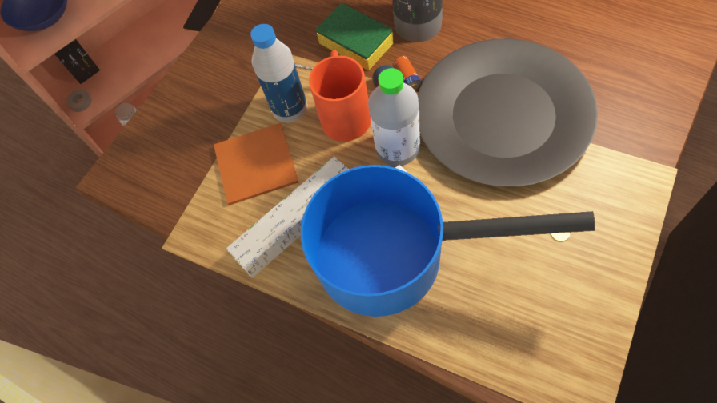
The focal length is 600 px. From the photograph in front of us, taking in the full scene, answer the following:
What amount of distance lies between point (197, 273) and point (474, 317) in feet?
4.053

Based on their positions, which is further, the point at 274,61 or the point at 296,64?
the point at 296,64

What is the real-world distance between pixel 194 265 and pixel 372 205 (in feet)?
3.729

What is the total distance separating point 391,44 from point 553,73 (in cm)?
25.1

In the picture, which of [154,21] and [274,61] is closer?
[274,61]

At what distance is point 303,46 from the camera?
3.201 ft

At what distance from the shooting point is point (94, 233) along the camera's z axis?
1.911 m

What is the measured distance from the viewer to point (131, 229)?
1904 mm

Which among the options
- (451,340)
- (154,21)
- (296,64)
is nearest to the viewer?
(451,340)

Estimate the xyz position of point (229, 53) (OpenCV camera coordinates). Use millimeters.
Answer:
(-211, -242, 986)

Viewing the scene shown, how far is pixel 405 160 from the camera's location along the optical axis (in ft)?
2.777

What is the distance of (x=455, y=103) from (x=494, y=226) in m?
0.265

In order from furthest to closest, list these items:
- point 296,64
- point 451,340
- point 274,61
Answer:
1. point 296,64
2. point 274,61
3. point 451,340

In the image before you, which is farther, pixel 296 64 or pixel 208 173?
pixel 296 64

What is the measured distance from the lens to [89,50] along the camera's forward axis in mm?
1867

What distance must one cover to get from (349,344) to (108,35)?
3.944ft

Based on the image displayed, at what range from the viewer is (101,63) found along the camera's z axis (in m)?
1.848

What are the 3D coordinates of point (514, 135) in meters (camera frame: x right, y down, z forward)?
(0.220, -0.094, 0.854)

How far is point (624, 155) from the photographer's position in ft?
2.708

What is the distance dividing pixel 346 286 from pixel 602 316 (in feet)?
1.043

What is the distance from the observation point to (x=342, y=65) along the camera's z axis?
2.760 feet

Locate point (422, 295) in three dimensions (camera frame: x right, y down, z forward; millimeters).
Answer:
(81, 119, 761)

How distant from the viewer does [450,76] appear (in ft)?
2.956
